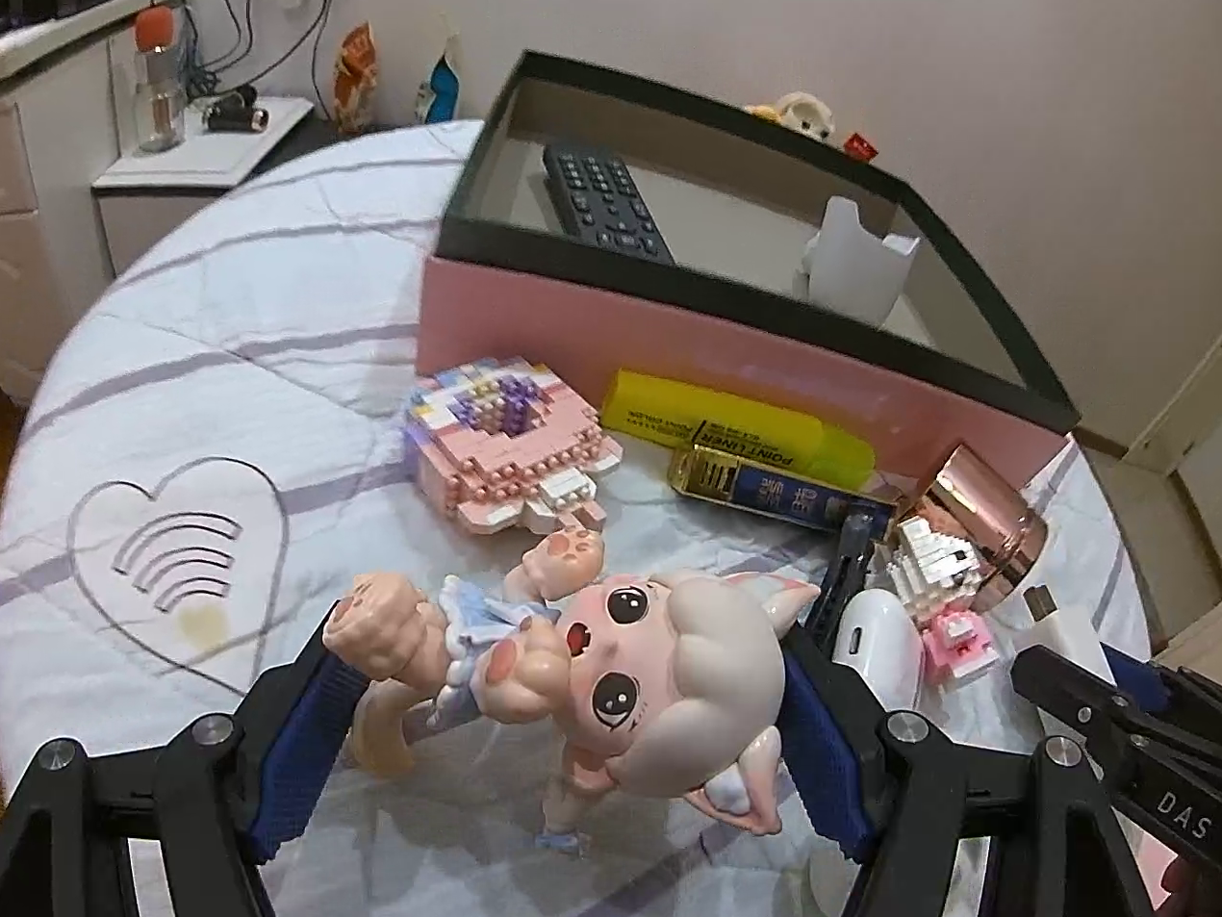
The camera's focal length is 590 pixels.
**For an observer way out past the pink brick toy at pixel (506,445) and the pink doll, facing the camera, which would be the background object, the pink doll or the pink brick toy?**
the pink doll

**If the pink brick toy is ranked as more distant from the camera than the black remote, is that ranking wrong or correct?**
wrong

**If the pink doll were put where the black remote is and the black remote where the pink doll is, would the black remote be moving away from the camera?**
no

